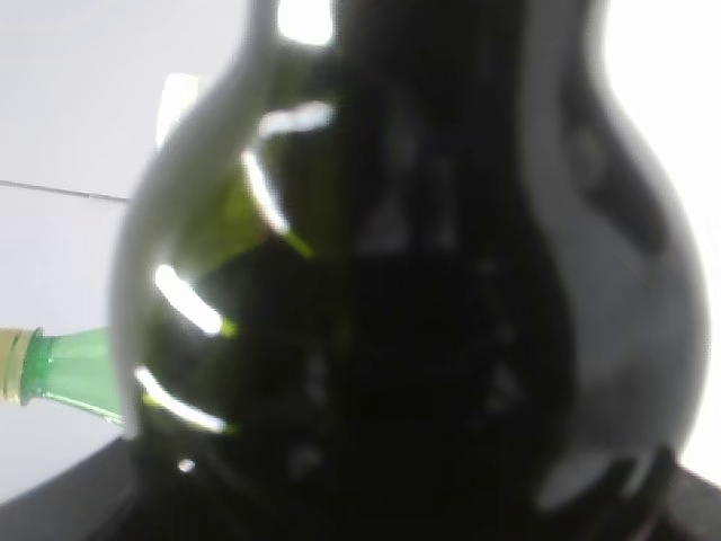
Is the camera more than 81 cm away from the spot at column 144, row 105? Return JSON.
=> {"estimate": false}
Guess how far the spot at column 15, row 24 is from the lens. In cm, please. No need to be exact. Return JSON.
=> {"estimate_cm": 39}
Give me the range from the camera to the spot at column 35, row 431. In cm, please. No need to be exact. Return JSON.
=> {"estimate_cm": 38}
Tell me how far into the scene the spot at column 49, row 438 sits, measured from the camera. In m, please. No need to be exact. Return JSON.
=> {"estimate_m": 0.38}
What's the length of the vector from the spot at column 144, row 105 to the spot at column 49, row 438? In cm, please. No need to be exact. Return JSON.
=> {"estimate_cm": 24}
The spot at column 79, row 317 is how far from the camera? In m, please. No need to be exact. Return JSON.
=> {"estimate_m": 0.42}
